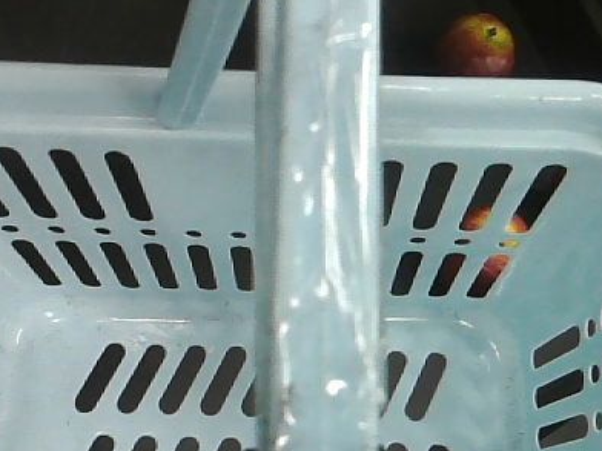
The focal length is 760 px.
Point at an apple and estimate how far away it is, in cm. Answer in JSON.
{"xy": [478, 40], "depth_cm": 67.4}
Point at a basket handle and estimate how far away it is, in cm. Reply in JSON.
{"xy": [201, 42], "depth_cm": 17.6}
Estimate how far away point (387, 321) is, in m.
0.34
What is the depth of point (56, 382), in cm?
32.4
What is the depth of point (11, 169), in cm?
24.2
